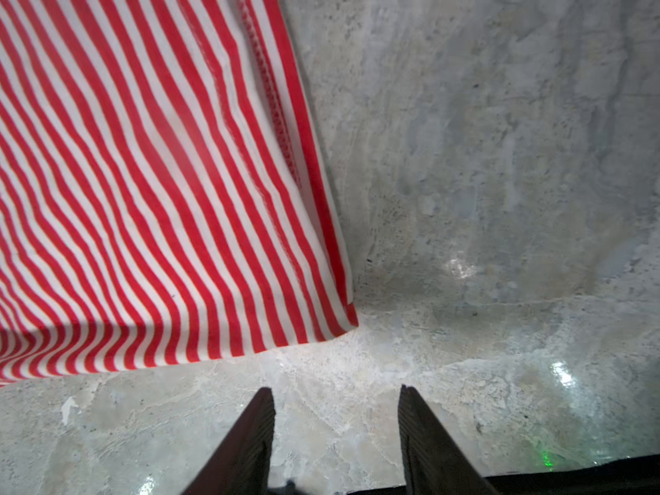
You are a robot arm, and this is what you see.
Laterally, the striped cloth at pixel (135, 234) lies away from the gripper tips by 0.086 meters left.
Depth-wise, along the approach, the striped cloth lies in front of the fingers by 0.051 meters.
